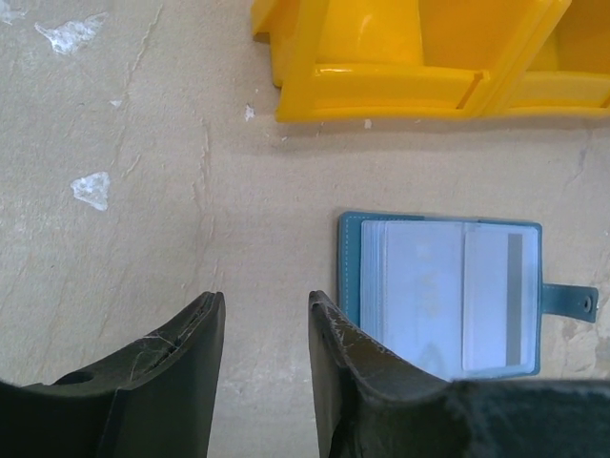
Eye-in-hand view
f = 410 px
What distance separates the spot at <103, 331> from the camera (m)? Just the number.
0.180

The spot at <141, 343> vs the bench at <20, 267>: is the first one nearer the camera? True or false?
true

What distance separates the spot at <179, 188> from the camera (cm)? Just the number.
19.5

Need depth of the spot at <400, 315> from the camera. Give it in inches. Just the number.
9.1

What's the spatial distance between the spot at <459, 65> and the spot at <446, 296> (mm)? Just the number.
131

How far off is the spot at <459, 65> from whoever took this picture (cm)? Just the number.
23.0

